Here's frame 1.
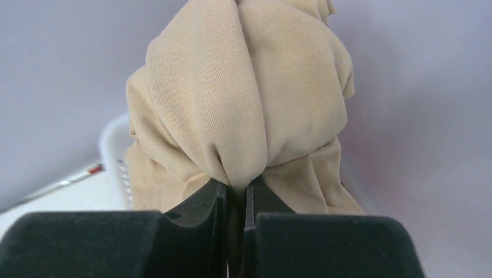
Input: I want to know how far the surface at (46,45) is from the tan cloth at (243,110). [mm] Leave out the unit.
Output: 217
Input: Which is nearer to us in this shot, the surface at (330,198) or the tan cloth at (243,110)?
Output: tan cloth at (243,110)
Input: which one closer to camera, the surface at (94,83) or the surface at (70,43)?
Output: surface at (70,43)
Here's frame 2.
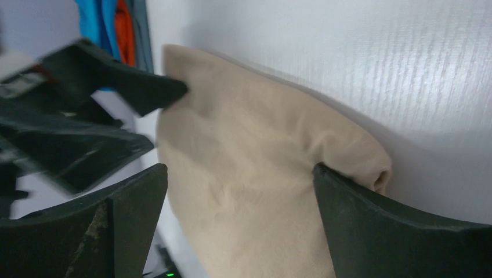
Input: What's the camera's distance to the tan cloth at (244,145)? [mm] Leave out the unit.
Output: 194
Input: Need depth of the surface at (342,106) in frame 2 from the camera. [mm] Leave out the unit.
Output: 137
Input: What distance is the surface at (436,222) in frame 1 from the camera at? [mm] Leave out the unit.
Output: 238
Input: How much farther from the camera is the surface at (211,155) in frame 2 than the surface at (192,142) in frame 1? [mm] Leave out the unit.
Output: 130
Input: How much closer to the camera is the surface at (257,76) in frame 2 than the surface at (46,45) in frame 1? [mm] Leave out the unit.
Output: 29
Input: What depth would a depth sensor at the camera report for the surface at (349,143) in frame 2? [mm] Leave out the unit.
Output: 124
